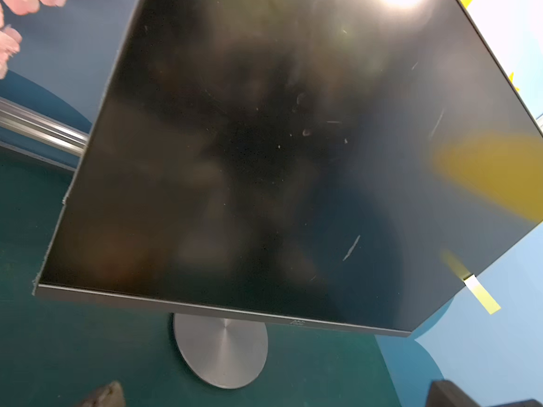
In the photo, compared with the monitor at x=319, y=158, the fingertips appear lower.
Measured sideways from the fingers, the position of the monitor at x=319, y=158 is 1.4in to the right.
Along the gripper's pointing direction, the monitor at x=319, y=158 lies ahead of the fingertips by 7.8in.
